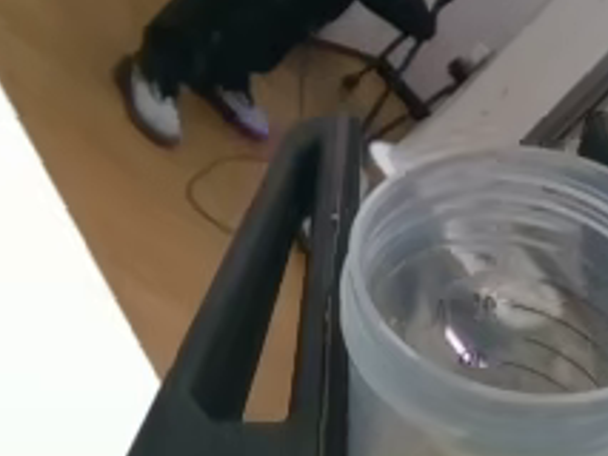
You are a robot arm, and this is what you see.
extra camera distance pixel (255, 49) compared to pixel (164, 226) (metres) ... 0.4
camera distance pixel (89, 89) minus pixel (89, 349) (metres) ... 1.7
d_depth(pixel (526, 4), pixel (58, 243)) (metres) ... 2.9
